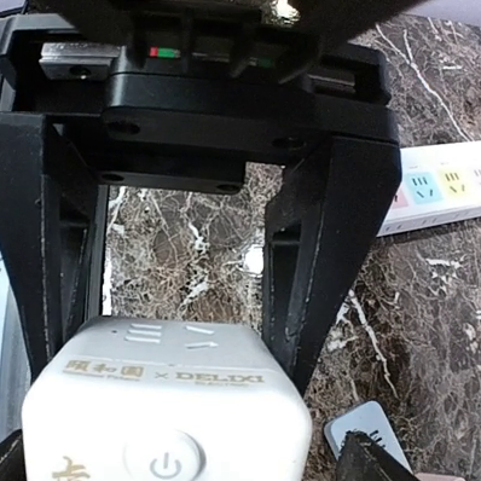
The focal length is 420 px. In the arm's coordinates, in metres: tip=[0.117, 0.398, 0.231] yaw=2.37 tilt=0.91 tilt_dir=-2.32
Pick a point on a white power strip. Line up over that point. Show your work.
White power strip: pixel (464, 180)
Going straight down, the gripper lands at: (191, 457)
Error right in the image: about 0.268 m
Error up in the image: about 0.220 m
Image right, in the arm's axes = (cos(yaw), sin(yaw)) = (cos(2.37), sin(2.37)) = (-0.717, 0.697)
Image up, in the arm's axes = (-sin(yaw), cos(yaw)) = (-0.697, -0.717)
Move = error right * image right + error up * image up = 0.268 * (-0.717, 0.697) + 0.220 * (-0.697, -0.717) = (-0.345, 0.029) m
New position = tip + move = (0.117, 0.398) + (-0.345, 0.029) = (-0.228, 0.427) m
Length of the move = sqrt((-0.345)^2 + 0.029^2) = 0.346 m
Already lined up (within 0.02 m)? 0.346 >= 0.02, so no
